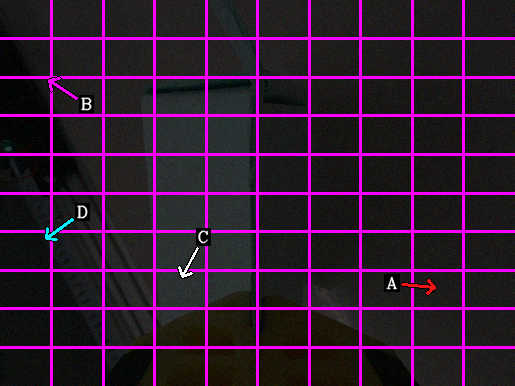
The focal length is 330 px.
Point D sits 0.412 m from the camera.
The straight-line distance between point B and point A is 0.417 m.
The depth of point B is 0.356 m.
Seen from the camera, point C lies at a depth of 0.124 m.
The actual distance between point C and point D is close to 0.377 m.
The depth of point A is 0.209 m.
